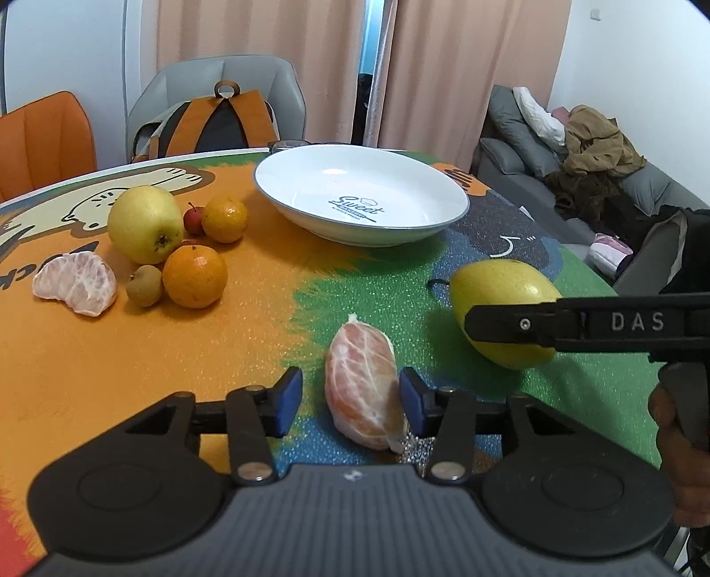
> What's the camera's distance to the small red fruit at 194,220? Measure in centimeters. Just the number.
25.1
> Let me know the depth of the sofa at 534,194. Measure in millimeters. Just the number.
1547
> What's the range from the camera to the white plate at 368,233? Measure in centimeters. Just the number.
23.3
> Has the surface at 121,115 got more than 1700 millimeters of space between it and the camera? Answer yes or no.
no
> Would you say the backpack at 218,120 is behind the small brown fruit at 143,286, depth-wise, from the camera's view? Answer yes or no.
yes
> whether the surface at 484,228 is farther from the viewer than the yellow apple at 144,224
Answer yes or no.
yes
